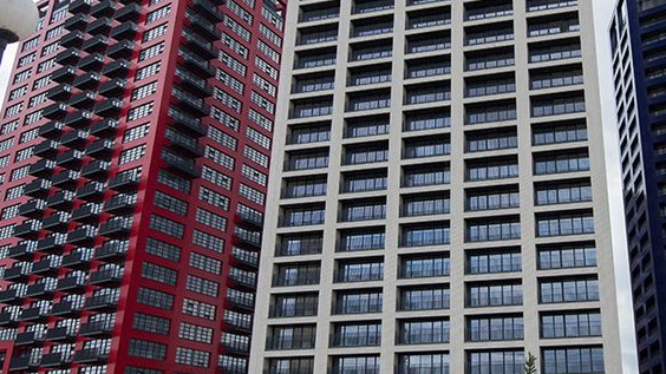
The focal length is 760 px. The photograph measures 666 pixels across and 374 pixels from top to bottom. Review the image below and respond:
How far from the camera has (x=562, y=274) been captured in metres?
62.0

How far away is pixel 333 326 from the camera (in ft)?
227

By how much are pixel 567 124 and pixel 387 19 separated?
22991 millimetres

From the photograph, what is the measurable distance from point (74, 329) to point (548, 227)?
50.9 meters

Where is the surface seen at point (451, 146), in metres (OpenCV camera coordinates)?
(11.30, -3.77, 70.65)

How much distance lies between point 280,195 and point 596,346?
3304 cm

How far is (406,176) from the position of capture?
72.0 m

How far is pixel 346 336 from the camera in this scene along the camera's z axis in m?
68.9

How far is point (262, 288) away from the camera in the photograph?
72.5 meters

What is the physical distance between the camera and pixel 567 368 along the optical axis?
5956cm

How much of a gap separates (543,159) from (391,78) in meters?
18.0

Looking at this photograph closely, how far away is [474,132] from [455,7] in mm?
14043

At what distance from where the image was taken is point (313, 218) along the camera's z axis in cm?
7399

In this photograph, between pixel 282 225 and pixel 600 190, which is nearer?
pixel 600 190

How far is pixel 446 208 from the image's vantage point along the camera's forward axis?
69194 mm

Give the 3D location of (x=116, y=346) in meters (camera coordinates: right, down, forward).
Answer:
(-20.52, 15.34, 80.22)

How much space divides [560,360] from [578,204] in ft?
43.5

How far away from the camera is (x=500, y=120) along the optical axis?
69.5 m

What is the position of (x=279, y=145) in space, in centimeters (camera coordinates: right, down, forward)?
(-501, -421, 7744)

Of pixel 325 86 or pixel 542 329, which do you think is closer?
pixel 542 329
